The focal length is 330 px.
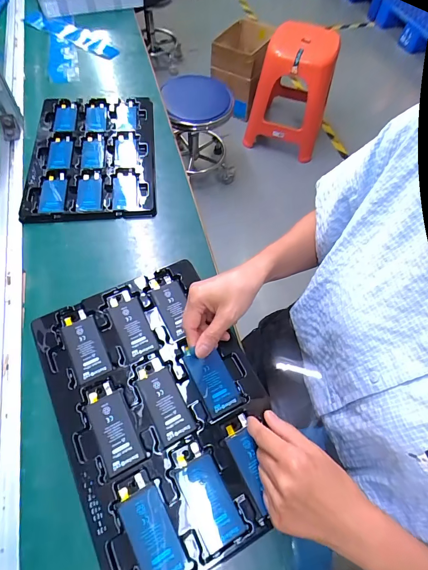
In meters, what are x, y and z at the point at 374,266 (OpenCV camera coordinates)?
(0.149, -0.018, 0.306)

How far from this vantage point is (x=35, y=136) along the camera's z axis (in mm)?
636

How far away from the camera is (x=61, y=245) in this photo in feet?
1.773

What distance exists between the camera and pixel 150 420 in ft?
1.261

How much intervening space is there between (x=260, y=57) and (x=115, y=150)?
1306mm

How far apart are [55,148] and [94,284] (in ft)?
1.044

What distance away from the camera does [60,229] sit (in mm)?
555

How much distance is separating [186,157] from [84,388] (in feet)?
4.617

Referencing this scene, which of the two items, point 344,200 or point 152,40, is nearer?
point 344,200

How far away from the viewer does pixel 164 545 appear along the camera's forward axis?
327 millimetres

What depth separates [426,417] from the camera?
0.839ft

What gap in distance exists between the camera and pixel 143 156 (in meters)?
0.645

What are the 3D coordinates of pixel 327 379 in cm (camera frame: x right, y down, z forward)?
(13.2, 11.0, 38.5)

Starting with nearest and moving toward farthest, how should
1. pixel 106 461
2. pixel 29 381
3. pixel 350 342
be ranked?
pixel 350 342 < pixel 106 461 < pixel 29 381

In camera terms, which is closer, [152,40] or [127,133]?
[127,133]

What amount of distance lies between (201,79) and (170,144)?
2.952 ft

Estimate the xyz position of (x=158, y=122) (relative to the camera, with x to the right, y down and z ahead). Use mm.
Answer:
(-117, -340, 687)

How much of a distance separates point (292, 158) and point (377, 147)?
142.4 centimetres

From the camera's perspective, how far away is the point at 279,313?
2.095 feet

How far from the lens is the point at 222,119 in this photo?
130.0cm

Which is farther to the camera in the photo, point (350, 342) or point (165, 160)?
point (165, 160)

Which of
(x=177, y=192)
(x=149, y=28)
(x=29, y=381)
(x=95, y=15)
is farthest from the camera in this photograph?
(x=149, y=28)

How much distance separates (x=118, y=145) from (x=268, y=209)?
1.158 metres
